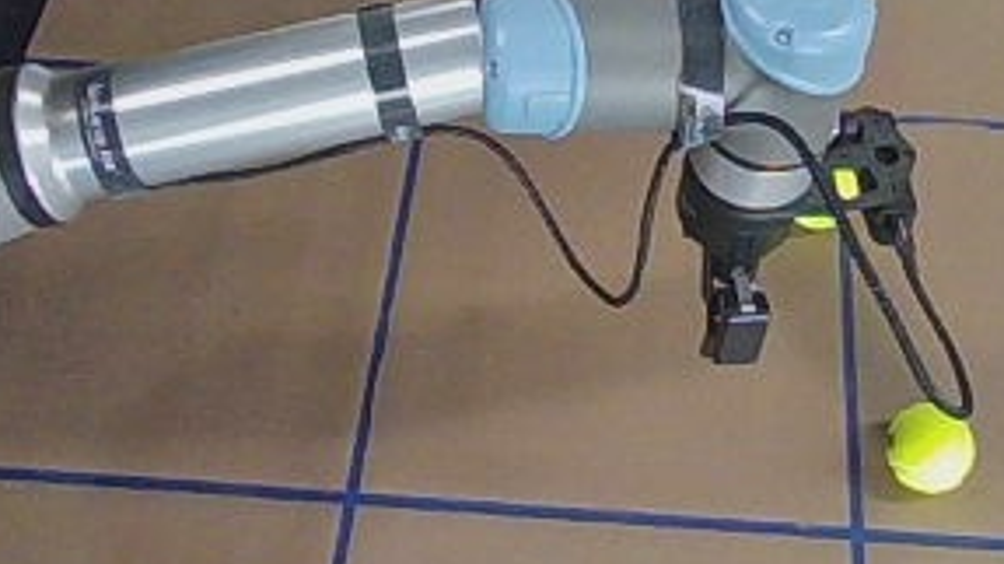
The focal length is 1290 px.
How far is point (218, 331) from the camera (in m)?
1.10
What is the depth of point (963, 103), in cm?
124.5
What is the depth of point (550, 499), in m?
1.02
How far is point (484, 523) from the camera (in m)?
1.01
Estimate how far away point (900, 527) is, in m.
1.01
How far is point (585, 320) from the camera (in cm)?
110.9
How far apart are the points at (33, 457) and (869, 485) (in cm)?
67.1
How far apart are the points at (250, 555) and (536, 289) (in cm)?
31.5
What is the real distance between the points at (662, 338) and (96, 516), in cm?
47.4
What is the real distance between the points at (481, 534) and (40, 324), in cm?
42.8
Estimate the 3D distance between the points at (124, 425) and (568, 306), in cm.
37.8
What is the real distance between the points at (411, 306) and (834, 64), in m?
0.60
